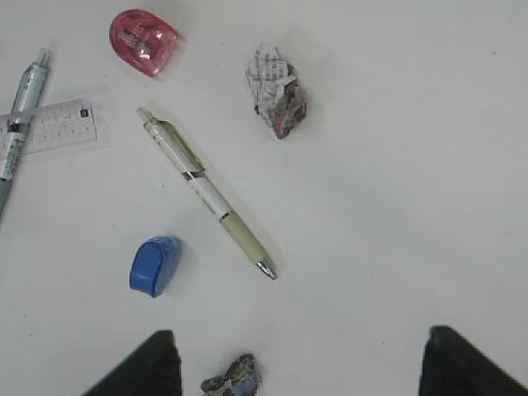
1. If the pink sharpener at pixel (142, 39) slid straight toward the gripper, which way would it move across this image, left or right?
right
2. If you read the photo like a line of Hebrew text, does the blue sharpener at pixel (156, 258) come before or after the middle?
after
